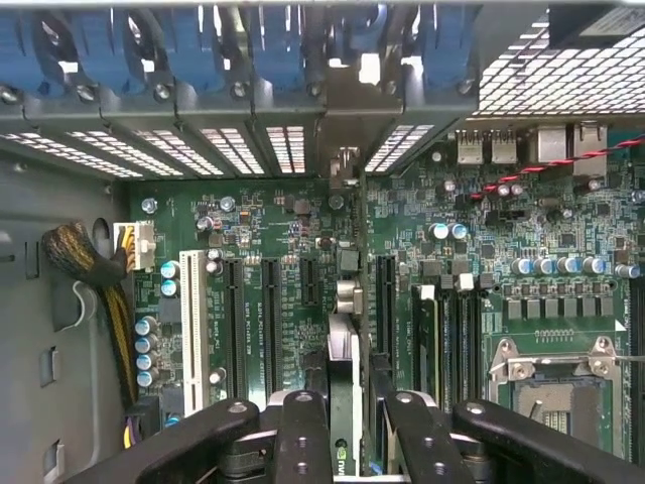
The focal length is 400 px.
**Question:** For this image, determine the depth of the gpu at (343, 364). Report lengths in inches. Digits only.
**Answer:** 5.5

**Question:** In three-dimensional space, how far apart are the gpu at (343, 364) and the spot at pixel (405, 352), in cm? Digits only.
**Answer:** 9.1

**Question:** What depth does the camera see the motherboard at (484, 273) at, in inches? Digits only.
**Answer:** 7.9

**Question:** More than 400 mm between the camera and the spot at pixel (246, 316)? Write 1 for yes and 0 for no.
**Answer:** 0

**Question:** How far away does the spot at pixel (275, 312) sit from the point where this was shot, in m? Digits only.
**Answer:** 0.215

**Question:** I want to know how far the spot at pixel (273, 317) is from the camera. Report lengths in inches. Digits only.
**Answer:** 8.5

